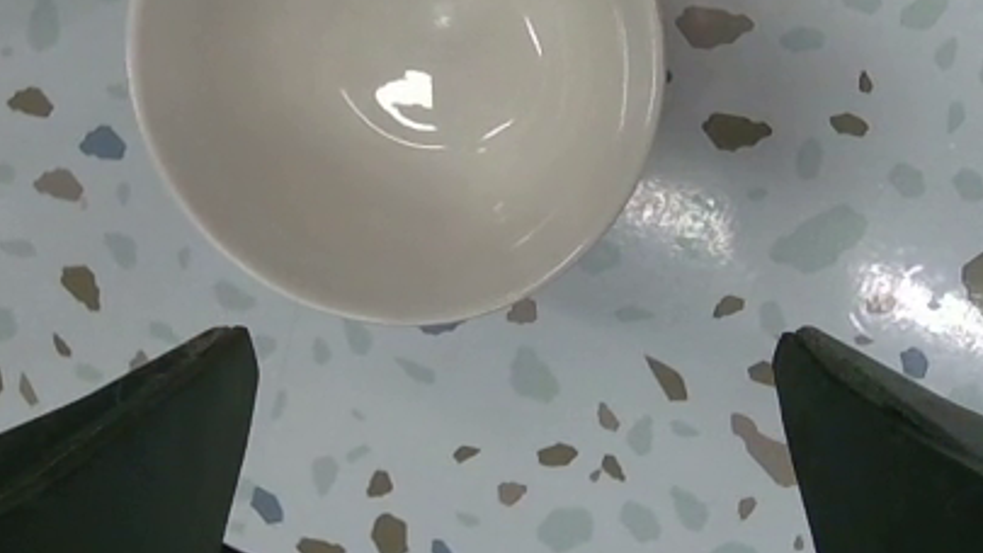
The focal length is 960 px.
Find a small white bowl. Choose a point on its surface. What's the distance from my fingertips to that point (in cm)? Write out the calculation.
Where the fingertips would meet: at (510, 343), depth ≈ 14.9 cm
Small white bowl: at (394, 42), depth ≈ 26.2 cm
Ahead = object depth - fingertip depth = 26.2 - 14.9 = 11.3 cm
Right of the fingertips ≈ -3.3 cm
Down from the fingertips ≈ -6.9 cm
Total distance = sqrt(ahead^2 + right^2 + down^2) = sqrt(11.3^2 + (-3.3)^2 + (-6.9)^2) = 13.6 cm
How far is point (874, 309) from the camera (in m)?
0.28
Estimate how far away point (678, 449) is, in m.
0.31
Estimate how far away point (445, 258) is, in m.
0.24
